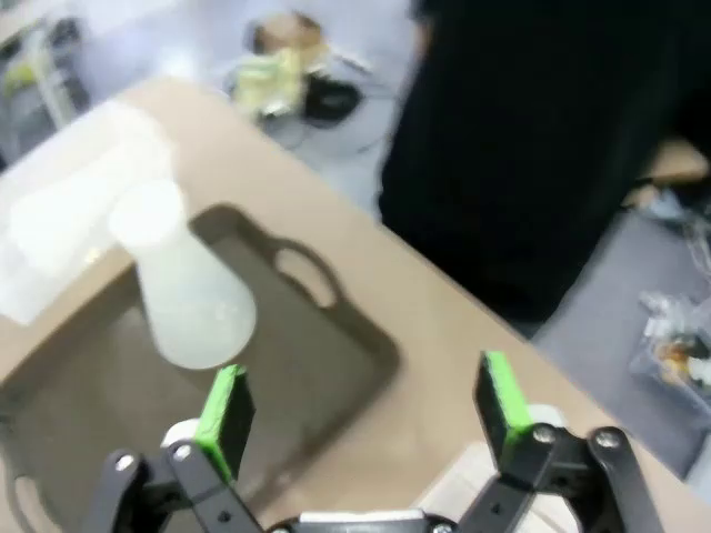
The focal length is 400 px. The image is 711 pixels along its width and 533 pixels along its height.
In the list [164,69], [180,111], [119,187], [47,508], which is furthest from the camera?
[164,69]

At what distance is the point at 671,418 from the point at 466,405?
4.935 feet

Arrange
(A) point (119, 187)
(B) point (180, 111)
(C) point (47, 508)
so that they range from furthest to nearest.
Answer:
(B) point (180, 111)
(A) point (119, 187)
(C) point (47, 508)

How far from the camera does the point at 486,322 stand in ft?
1.328

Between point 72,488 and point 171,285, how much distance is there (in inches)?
9.62

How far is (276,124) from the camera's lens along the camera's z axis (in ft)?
6.129

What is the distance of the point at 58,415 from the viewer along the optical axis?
0.318 metres

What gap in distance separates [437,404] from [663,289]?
183.6cm

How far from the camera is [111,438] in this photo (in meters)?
0.314

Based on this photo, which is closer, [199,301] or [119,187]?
[199,301]

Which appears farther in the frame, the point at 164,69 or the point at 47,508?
the point at 164,69

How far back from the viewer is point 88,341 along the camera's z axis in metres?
0.363

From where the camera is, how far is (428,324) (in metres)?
0.400

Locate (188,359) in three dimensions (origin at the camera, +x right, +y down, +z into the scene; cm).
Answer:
(-14.9, 7.4, 33.3)

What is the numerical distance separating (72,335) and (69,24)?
3.603 meters

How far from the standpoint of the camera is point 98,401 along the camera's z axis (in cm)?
33.2

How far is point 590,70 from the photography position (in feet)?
0.928

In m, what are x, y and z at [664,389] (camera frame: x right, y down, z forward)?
(1.270, 0.462, 1.258)

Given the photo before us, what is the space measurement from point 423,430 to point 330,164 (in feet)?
4.955

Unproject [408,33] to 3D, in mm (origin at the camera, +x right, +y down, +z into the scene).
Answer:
(376, -1721, 2484)

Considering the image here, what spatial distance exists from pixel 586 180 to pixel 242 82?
1636mm

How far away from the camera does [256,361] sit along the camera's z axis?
0.366 m

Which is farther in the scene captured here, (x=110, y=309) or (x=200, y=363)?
(x=110, y=309)
